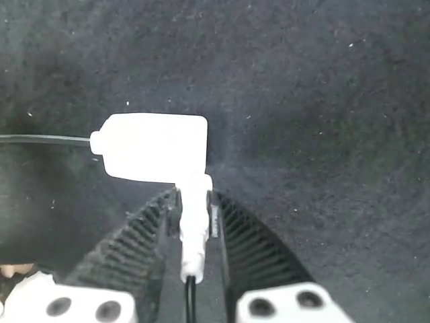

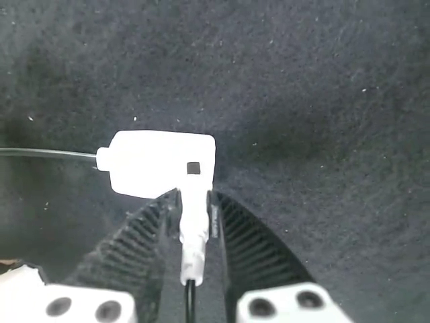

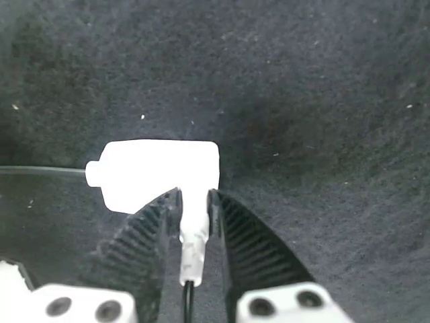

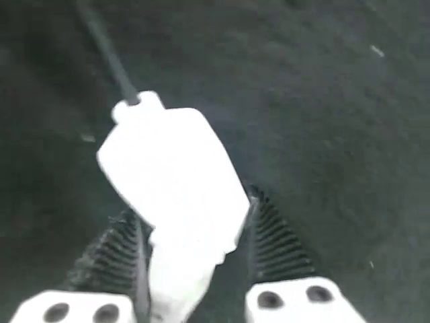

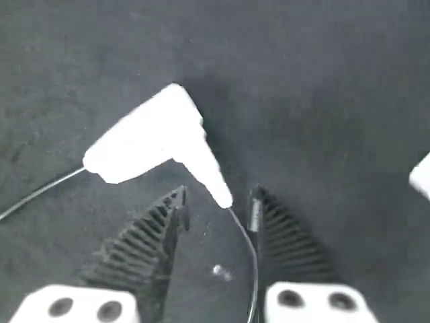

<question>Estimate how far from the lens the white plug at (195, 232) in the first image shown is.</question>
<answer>The depth is 4.6 in.</answer>
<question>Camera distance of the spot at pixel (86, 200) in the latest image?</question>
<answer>I'd say 6.4 in.</answer>
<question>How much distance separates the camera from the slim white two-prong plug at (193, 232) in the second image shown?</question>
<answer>Looks like 4.6 in.</answer>
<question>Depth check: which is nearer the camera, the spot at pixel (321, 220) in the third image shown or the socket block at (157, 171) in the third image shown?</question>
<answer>The socket block at (157, 171) in the third image shown is the nearer one.</answer>
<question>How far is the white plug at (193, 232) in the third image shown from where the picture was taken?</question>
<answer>Depth: 4.6 in.</answer>
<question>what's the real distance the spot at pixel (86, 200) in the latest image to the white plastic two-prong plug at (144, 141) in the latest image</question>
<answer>~2.1 in</answer>
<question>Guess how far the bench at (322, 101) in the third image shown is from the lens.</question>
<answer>Roughly 4.5 in.</answer>
